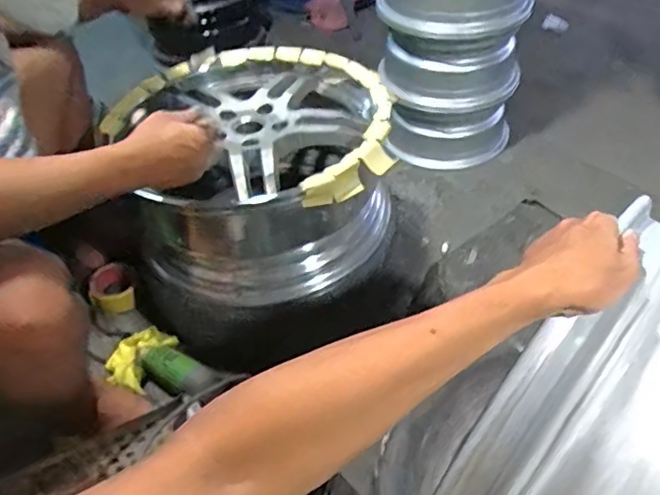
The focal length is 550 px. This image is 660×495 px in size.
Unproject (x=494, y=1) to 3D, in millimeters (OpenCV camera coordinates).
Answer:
(366, -547, 1200)

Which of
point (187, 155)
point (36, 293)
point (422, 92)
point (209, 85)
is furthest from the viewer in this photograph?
point (422, 92)

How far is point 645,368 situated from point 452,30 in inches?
41.43

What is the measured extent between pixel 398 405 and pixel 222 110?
2.737ft

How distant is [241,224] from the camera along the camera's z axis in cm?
88.2

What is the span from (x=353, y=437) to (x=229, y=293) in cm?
66.3

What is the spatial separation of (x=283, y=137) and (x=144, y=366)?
1.586ft

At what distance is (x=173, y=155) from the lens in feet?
2.223

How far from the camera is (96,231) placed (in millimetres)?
1144

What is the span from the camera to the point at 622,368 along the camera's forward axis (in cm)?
39.9

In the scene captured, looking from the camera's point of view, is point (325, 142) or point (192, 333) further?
point (192, 333)

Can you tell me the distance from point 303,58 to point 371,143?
1.150 ft

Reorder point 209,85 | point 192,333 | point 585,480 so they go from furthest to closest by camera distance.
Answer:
point 209,85
point 192,333
point 585,480

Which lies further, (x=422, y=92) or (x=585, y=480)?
(x=422, y=92)

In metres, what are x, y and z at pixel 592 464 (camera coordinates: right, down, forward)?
(0.193, 0.160, 0.390)

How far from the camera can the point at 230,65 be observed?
3.791ft

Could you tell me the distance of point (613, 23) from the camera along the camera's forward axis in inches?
68.70

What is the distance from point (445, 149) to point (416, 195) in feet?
0.687

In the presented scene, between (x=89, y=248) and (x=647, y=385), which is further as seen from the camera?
(x=89, y=248)

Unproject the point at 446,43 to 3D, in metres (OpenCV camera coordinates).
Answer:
(0.278, -0.483, 1.283)

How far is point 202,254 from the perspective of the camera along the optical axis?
0.928 m

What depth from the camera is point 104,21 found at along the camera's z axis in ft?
4.947

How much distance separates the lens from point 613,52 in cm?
173.2
